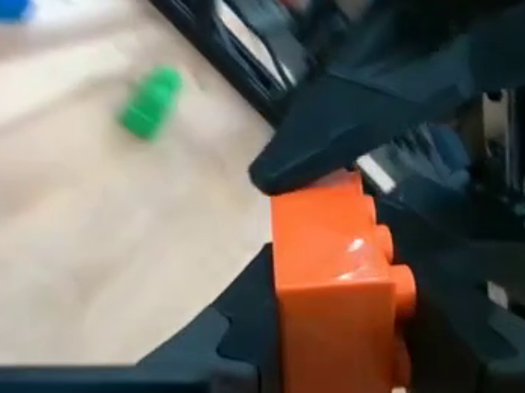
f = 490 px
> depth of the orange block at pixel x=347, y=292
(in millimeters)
around 80 millimetres
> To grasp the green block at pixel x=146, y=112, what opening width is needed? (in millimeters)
around 33 millimetres
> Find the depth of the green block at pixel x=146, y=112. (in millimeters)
around 387 millimetres
